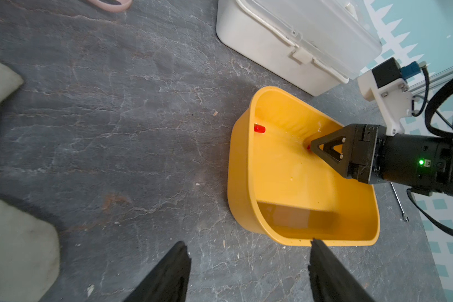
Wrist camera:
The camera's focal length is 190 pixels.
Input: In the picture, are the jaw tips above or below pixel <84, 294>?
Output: above
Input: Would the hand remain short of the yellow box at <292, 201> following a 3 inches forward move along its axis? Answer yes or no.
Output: yes
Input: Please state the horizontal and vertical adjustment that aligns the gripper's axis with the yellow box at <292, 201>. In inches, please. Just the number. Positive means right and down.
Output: (2.7, 3.9)
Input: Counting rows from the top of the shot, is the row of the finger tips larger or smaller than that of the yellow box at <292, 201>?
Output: larger
